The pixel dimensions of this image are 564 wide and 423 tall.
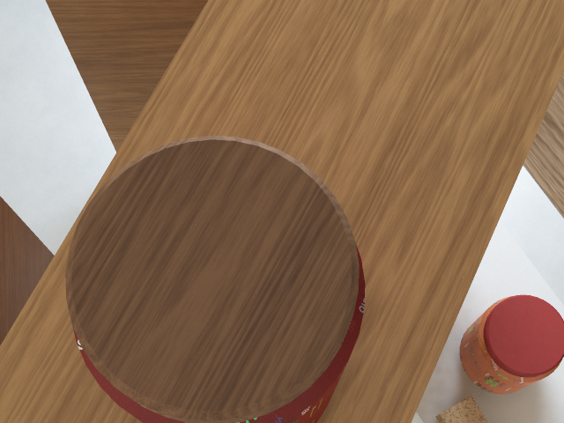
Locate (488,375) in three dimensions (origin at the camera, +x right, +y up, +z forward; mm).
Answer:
(210, -167, 872)

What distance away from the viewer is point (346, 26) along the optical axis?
38.9 cm

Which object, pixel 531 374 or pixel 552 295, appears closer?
pixel 531 374

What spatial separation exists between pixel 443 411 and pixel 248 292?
0.746 metres

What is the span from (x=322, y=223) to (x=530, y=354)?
2.202 ft

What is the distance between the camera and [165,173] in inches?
8.48

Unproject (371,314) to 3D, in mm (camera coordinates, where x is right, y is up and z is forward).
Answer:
(36, -41, 346)

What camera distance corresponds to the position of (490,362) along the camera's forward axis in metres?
0.843

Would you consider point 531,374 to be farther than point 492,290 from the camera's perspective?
No

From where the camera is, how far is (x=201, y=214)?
0.212 metres

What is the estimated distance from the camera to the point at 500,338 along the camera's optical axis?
0.832 metres

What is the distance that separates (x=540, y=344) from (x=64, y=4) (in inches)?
21.04

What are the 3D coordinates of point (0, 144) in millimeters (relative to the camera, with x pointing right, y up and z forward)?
(-338, 81, 1031)

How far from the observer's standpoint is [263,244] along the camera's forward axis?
0.687 feet

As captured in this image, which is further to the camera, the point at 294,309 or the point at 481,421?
the point at 481,421

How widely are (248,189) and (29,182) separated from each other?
2.798 ft

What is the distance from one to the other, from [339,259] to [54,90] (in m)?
0.910

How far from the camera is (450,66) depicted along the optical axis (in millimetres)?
382

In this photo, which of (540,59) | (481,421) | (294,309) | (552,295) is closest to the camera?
(294,309)

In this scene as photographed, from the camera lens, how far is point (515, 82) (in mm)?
380

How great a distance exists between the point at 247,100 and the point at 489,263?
0.665 metres

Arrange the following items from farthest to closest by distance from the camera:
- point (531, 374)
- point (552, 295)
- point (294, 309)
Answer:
point (552, 295) > point (531, 374) > point (294, 309)

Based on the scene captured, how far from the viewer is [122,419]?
33.3 centimetres
